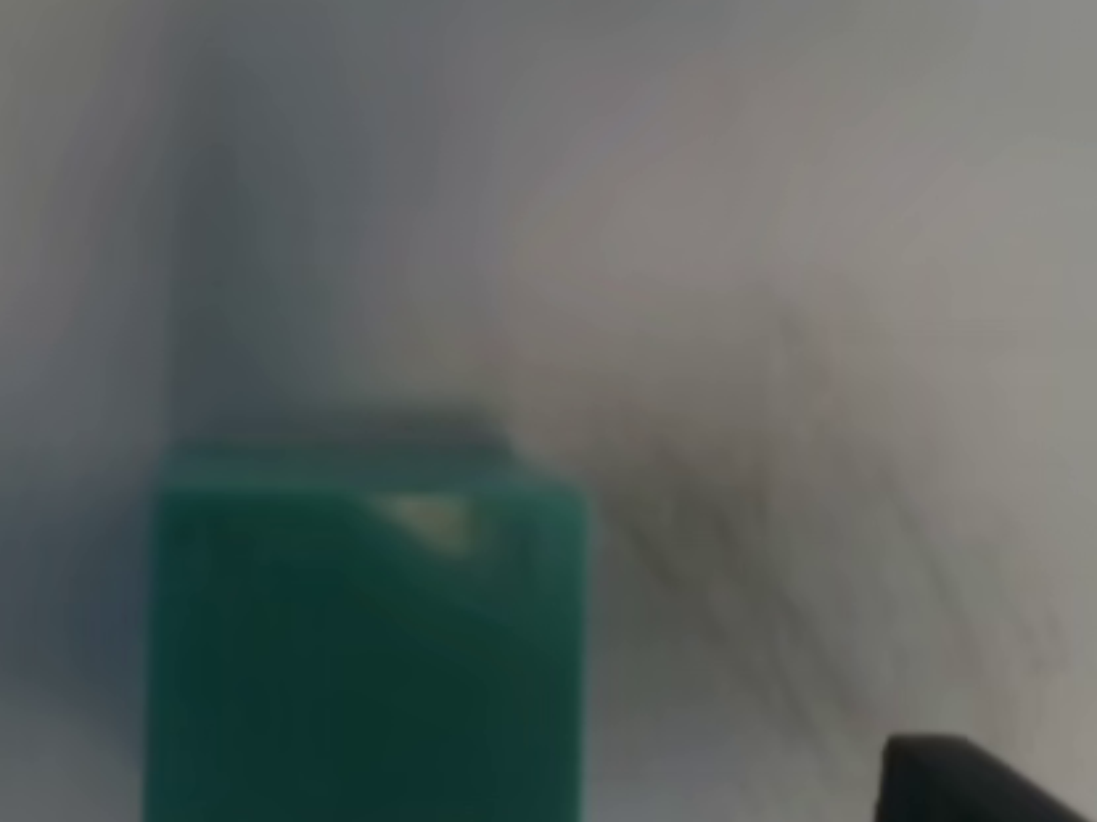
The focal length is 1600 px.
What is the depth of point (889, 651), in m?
0.194
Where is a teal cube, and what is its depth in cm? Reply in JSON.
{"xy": [363, 683], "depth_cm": 14.3}
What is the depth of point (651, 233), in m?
0.189
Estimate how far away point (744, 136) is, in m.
0.189
